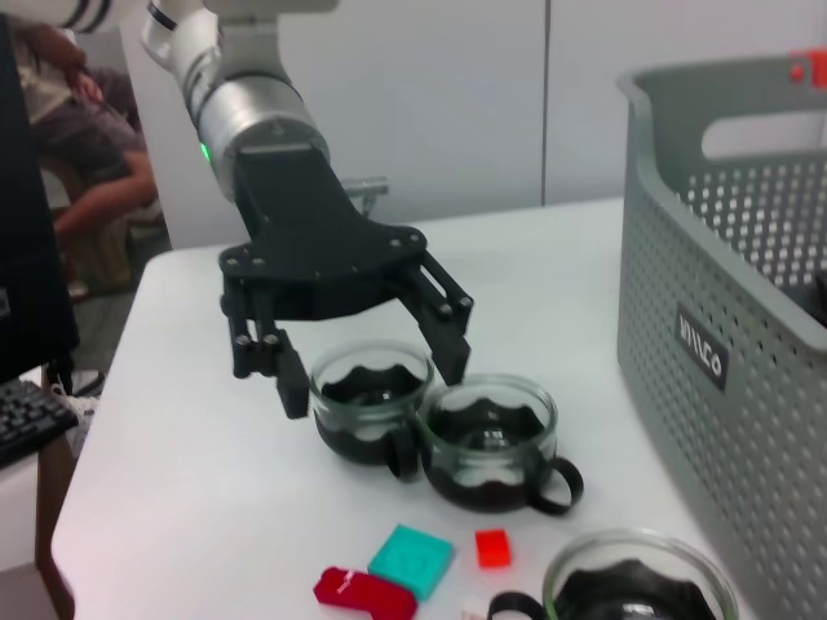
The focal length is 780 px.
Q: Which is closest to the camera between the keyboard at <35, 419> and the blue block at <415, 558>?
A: the blue block
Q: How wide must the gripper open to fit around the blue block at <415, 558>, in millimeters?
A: I'd put it at 33 millimeters.
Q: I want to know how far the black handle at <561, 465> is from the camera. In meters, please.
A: The camera is 0.395 meters from the black handle at <561, 465>.
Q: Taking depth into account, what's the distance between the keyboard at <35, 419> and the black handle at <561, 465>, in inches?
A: Somewhere around 25.7 inches.
